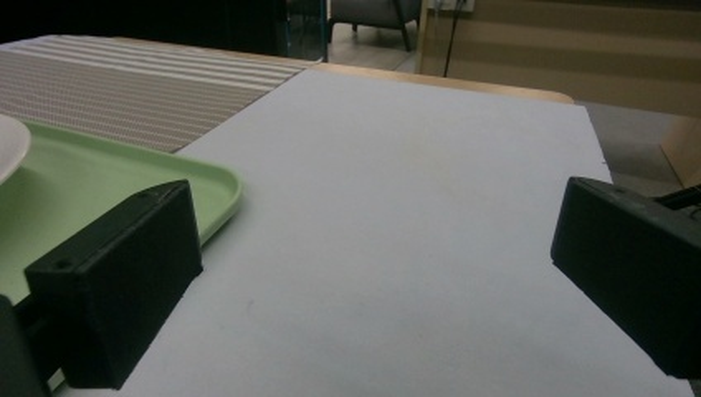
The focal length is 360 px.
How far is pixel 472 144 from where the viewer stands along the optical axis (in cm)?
29.9

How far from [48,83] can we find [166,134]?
0.752 feet

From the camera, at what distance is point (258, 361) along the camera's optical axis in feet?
0.480

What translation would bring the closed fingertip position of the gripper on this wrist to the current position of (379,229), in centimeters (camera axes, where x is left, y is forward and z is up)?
(-0.9, 10.0, -0.9)

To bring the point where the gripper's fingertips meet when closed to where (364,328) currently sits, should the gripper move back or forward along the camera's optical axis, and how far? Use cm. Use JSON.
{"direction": "forward", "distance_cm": 4.6}

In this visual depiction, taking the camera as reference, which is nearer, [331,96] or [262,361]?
[262,361]

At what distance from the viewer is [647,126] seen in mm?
2001

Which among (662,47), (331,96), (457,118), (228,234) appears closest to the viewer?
(228,234)

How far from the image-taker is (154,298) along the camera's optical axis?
0.075 metres

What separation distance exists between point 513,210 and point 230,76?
36.0cm

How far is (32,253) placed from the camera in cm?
18.9

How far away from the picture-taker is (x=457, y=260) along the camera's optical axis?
0.192 m

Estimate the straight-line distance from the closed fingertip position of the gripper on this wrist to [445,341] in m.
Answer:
0.075

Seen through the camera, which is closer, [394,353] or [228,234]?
[394,353]

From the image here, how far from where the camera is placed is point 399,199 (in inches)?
9.32

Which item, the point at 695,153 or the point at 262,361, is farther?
the point at 695,153

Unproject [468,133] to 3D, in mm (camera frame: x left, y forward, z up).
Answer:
(-105, 316, 59)

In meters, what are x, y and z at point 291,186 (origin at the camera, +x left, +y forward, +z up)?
(0.040, 0.249, 0.009)

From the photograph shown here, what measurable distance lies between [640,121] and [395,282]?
2554mm

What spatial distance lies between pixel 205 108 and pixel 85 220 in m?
0.179

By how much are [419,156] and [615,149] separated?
6.506 ft

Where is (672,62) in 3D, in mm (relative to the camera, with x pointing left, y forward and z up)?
(-1105, 1220, 470)

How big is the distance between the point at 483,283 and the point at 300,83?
325mm

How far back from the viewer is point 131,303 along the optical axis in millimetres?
67

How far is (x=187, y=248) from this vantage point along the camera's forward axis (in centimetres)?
8.8

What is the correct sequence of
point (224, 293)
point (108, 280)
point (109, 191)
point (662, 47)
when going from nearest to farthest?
point (108, 280) < point (224, 293) < point (109, 191) < point (662, 47)

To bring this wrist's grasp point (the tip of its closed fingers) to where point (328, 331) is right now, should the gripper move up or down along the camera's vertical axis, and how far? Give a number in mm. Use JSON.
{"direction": "down", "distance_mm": 50}
